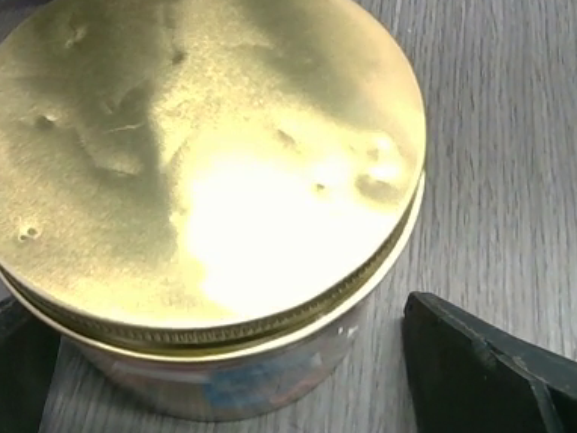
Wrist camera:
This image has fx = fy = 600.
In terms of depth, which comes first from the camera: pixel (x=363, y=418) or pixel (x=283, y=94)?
pixel (x=283, y=94)
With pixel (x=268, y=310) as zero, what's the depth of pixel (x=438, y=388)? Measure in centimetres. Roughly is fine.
around 4 centimeters
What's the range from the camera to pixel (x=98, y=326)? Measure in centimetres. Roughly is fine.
around 9 centimeters
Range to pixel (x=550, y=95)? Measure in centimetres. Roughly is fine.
around 20 centimeters
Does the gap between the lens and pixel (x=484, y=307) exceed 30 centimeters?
no
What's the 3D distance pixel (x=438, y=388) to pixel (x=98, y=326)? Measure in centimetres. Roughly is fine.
around 8 centimeters
